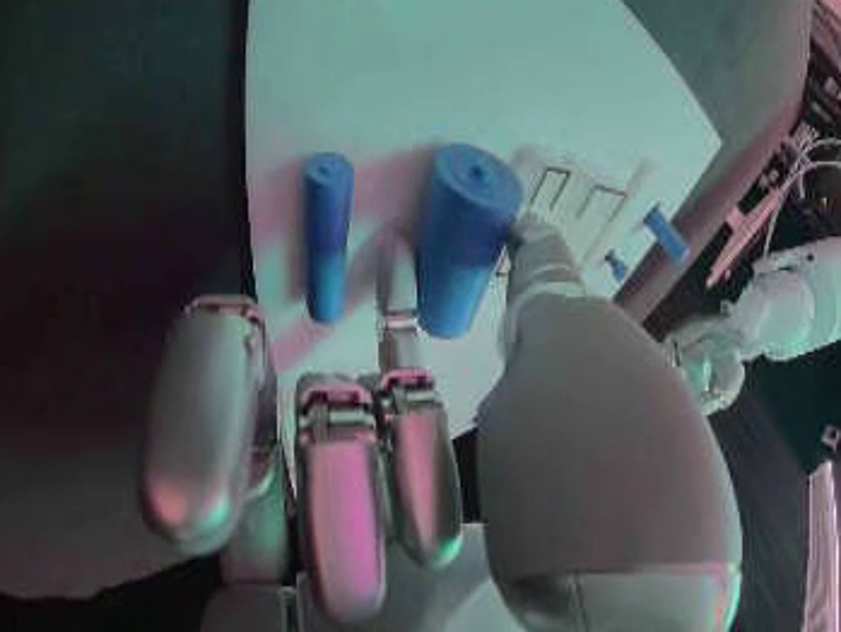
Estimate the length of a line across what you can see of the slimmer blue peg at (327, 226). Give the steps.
Actual size ≈ 4.8 cm
Edge pixels: (327, 153), (327, 324)
Size in pixels = 324 − 153 = 171 px
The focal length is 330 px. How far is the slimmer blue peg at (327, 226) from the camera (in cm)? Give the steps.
Distance from the camera = focal length × actual size ÷ size in pixels = 330 × 4.8 ÷ 171 = 9.3 cm
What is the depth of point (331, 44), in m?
0.07
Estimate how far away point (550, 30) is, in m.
0.10
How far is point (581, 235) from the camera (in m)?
0.17
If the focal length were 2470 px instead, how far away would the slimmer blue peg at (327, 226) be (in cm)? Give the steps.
Distance from the camera = focal length × actual size ÷ size in pixels = 2470 × 4.8 ÷ 171 = 69.3 cm
